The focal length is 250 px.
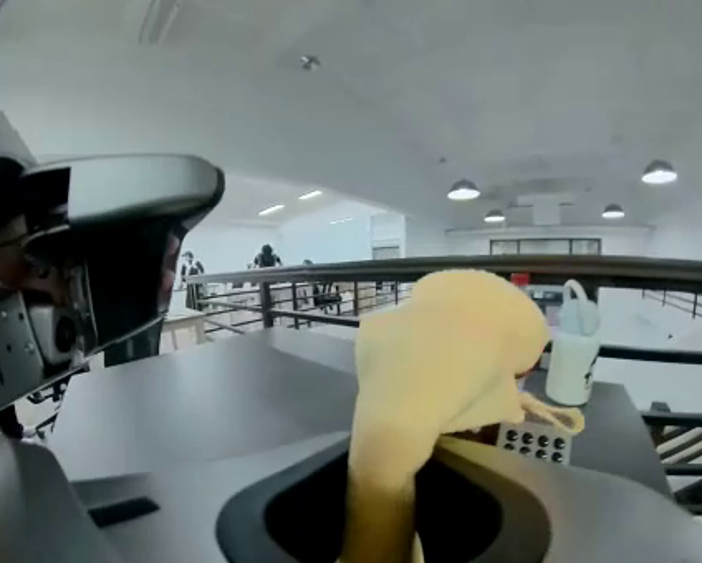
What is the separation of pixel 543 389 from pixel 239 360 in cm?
79.9

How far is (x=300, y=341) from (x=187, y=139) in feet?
9.432

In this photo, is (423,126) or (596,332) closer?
(596,332)

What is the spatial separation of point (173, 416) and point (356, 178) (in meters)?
4.189

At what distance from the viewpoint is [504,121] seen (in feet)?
11.060

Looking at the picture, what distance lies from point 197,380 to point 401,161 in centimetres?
500.6

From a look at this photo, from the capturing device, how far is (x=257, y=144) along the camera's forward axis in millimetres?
2901

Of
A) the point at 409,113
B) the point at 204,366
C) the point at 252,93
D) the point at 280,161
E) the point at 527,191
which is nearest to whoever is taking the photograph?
the point at 204,366

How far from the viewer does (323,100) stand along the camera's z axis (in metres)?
3.180

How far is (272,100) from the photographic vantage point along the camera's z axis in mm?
2785

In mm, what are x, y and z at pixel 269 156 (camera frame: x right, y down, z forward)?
(-1067, -1597, 3044)

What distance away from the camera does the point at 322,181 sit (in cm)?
367.5

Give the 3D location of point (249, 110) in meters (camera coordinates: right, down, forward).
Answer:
(-1.258, -2.054, 2.675)

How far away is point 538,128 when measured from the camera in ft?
10.664

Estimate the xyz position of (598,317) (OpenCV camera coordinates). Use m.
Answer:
(0.407, 0.050, 0.292)

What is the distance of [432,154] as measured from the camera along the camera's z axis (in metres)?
4.749

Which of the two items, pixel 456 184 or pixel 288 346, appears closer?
pixel 288 346

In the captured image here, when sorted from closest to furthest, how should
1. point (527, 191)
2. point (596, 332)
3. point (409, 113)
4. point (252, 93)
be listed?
1. point (596, 332)
2. point (252, 93)
3. point (409, 113)
4. point (527, 191)

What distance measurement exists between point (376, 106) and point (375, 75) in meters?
0.656

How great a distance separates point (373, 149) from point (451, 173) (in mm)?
2342

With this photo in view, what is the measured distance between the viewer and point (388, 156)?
14.285 ft

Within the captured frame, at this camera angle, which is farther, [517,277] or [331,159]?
[331,159]

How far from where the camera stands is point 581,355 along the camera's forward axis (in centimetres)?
29.4
